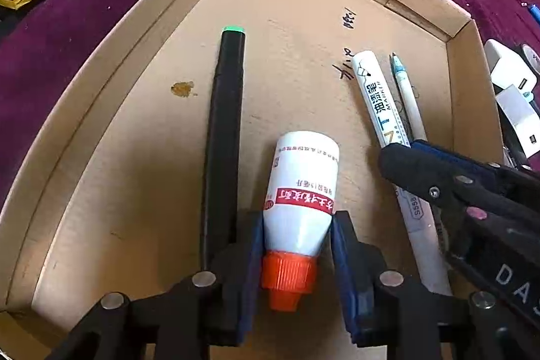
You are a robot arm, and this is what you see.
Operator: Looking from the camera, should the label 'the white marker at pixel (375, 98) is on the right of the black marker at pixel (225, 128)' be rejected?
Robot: no
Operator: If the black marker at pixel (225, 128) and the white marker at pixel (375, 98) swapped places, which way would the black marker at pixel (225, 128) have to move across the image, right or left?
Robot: right
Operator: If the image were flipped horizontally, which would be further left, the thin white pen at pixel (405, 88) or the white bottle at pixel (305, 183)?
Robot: the thin white pen
